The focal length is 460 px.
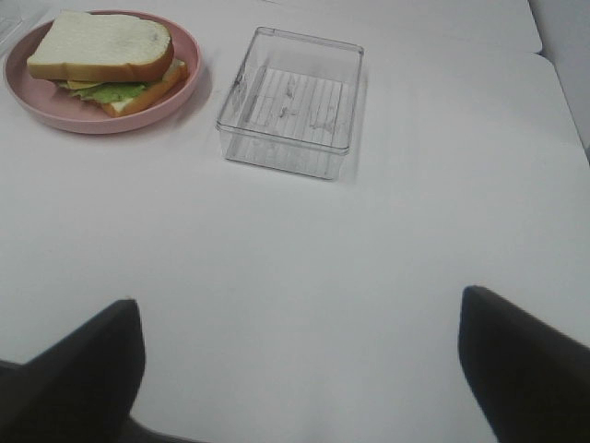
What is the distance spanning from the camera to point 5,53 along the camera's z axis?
55.0 cm

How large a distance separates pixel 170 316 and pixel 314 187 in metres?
0.188

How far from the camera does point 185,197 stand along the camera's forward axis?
17.42 inches

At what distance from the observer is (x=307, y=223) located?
43.7 centimetres

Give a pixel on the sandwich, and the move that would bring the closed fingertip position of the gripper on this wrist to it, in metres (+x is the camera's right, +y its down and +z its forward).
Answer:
(106,62), offset (-0.191, -0.176, 0.350)

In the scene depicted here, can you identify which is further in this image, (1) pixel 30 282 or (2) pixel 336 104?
(2) pixel 336 104

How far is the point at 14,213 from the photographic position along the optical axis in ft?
1.354

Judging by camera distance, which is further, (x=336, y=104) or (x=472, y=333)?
(x=336, y=104)

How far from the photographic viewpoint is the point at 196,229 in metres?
0.420

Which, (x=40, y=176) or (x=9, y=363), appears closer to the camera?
(x=9, y=363)

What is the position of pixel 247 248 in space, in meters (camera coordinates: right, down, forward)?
(-0.043, 0.039, 0.413)

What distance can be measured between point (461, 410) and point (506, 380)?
0.918 ft

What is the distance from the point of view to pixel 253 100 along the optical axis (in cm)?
54.2

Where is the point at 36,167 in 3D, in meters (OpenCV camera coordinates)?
(-0.249, -0.036, 0.447)

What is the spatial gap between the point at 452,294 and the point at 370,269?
0.241 feet

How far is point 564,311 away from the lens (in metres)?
0.405

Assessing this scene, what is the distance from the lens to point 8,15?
1.956 ft
